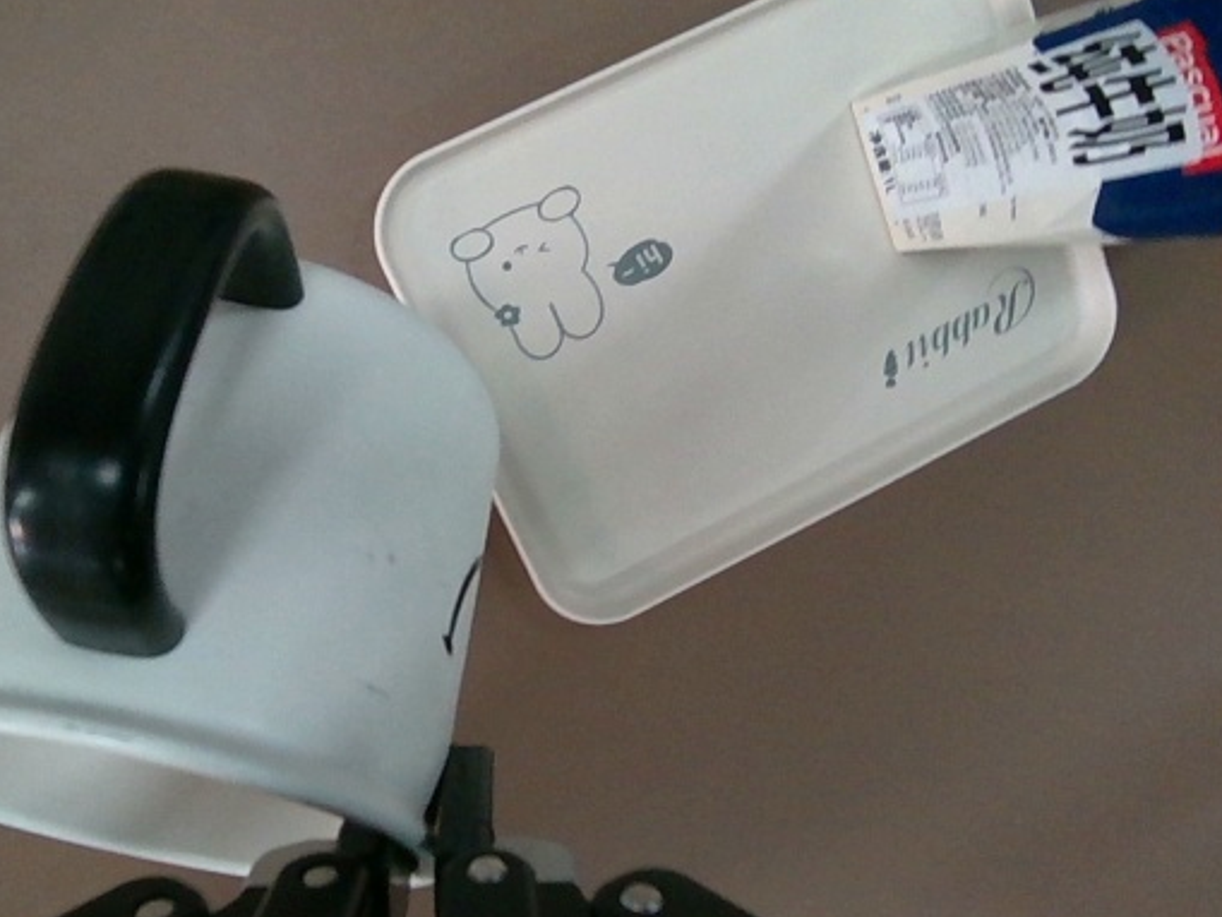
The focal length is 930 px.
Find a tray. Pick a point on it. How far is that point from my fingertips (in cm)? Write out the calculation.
Where the fingertips would meet: at (429, 800), depth: about 16.4 cm
Tray: at (654, 253), depth: about 40.2 cm
Forward = object depth - fingertip depth = 40.2 - 16.4 = 23.8 cm
Right of the fingertips: about 8.2 cm
Down from the fingertips: about -14.7 cm
Total distance = sqrt(forward^2 + right^2 + down^2) = sqrt(23.8^2 + 8.2^2 + (-14.7)^2) = 29.2 cm
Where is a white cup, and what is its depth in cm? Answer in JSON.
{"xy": [200, 685], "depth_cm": 11.3}
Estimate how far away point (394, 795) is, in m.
0.126
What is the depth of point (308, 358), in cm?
14.0
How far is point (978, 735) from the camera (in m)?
0.471
